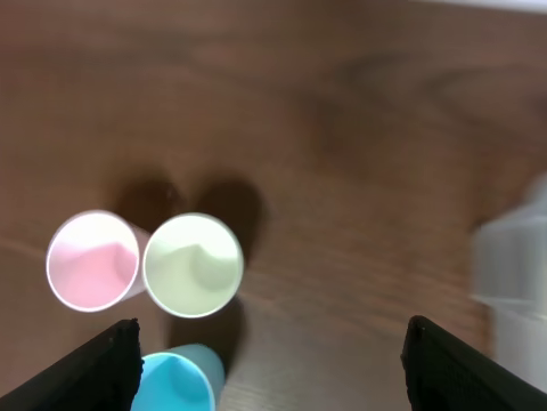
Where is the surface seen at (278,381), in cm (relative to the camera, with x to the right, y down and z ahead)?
(0.4, 16.3, 34.0)

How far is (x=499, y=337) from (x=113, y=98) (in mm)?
450

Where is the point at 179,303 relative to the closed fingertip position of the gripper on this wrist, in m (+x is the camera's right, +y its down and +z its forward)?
(-0.070, 0.042, 0.192)

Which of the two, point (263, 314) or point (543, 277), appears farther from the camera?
point (263, 314)

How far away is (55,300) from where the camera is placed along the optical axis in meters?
0.368

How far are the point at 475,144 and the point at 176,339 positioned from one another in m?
0.346

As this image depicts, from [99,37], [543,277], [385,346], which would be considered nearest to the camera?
[543,277]

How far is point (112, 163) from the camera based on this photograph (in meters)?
0.388

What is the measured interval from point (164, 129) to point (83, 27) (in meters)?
0.164

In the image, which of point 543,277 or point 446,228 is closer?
point 543,277

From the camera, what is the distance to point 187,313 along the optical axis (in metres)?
0.274

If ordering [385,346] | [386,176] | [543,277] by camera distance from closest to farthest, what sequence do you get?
[543,277] → [385,346] → [386,176]

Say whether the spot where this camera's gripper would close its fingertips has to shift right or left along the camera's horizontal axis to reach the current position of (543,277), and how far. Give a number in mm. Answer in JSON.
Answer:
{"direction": "right", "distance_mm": 161}

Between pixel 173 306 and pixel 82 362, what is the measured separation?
0.220 meters

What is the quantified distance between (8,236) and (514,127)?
528 mm

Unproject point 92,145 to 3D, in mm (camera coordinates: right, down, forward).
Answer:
(-195, -65, 393)

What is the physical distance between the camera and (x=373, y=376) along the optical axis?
0.335m

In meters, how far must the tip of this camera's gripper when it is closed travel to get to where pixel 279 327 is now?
0.266

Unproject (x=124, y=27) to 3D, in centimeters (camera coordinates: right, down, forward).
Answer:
(-16.9, -20.1, 41.4)

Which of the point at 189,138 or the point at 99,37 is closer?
the point at 189,138

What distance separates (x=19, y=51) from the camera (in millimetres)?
420

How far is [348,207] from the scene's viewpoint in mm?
362

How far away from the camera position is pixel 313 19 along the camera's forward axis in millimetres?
397

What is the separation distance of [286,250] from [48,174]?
270mm

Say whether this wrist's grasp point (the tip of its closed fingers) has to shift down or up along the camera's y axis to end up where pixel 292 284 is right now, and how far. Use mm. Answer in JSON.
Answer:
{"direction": "down", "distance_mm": 42}

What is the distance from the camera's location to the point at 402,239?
353mm

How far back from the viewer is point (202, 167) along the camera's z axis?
1.246 feet
